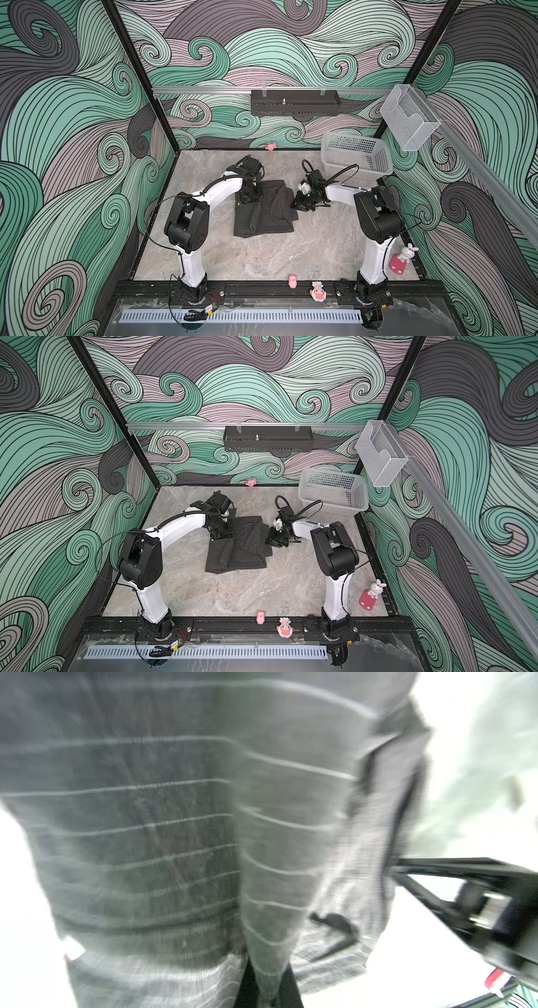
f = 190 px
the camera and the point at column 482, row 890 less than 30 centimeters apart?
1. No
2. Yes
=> 2.
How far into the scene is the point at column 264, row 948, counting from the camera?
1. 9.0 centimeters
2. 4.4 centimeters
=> 1.
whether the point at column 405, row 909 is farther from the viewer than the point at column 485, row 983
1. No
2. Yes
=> 1.
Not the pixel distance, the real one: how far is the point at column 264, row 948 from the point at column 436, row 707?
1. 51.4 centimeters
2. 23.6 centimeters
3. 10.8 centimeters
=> 2.
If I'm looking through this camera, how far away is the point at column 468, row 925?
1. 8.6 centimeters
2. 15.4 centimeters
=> 2.
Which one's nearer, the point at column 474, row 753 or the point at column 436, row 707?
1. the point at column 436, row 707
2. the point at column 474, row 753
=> 1.
